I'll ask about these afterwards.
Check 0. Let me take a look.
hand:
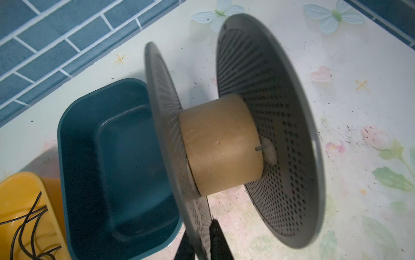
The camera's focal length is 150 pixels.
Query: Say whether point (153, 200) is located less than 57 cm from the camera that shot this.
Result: Yes.
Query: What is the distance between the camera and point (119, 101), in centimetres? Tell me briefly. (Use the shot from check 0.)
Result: The camera is 27.3 cm from point (119, 101).
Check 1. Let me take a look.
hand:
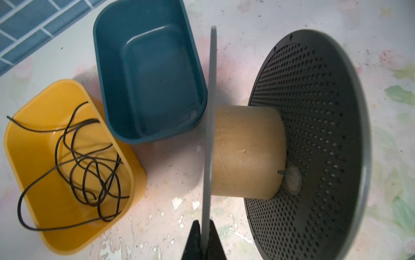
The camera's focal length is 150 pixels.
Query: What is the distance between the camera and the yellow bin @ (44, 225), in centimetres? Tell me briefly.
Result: About 21.8 cm from the camera.
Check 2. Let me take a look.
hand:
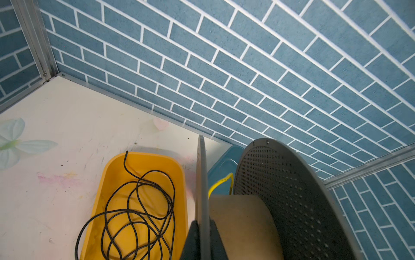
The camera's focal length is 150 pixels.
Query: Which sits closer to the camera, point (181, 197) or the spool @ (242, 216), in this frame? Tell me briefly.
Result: The spool @ (242, 216), by the look of it.
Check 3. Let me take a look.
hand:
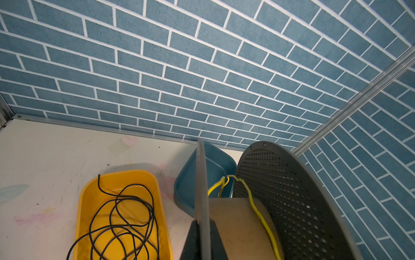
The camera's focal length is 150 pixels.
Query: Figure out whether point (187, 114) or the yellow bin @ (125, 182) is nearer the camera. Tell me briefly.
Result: the yellow bin @ (125, 182)
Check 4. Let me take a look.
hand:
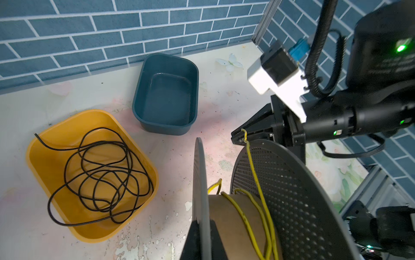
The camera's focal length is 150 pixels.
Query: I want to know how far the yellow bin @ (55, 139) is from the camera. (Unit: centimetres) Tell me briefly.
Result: Roughly 31.6 cm from the viewpoint.
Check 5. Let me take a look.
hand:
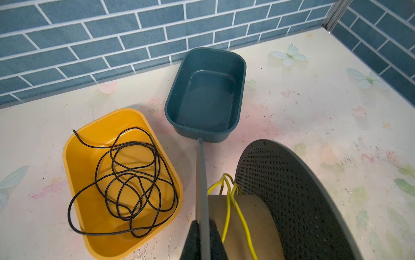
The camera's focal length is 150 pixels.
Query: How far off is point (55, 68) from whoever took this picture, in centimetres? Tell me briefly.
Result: Estimated at 40.3 cm.
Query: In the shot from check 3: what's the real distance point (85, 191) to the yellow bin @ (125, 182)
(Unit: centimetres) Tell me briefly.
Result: I get 9.5 cm.
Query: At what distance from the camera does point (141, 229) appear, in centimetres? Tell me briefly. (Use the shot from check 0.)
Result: Maybe 24.6 cm.
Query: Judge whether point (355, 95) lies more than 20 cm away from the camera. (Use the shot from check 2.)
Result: Yes.
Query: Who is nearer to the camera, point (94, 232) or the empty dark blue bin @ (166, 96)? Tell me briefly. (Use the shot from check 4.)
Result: Point (94, 232) is nearer the lens.
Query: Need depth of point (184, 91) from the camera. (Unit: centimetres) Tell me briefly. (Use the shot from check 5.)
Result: Somewhere near 40.7 cm.
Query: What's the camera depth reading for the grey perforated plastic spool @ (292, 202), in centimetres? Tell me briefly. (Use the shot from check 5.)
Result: Close to 9.8 cm.
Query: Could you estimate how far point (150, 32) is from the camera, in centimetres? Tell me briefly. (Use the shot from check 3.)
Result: Approximately 36.0 cm.
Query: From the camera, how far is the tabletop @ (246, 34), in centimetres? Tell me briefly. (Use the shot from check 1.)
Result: About 29.4 cm.
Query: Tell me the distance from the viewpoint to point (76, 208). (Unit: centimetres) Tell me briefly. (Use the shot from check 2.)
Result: 28.4 cm.
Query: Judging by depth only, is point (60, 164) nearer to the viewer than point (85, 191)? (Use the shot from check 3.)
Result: No.
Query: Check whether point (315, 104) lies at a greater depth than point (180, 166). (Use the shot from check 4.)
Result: No.
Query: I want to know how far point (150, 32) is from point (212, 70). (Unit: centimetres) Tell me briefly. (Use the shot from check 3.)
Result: roughly 18.6 cm
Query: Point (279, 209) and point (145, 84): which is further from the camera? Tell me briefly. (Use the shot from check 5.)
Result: That would be point (145, 84).
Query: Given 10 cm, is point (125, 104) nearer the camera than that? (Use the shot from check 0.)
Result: No.
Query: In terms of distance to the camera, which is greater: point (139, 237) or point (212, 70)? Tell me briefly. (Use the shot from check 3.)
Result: Point (212, 70) sits farther back.
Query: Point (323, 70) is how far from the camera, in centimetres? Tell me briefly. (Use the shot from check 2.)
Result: 38.0 cm, roughly.
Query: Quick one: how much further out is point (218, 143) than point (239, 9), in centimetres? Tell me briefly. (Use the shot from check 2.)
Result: Looks like 23.8 cm.
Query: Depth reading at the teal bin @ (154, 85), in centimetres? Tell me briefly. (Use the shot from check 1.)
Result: Approximately 29.8 cm.
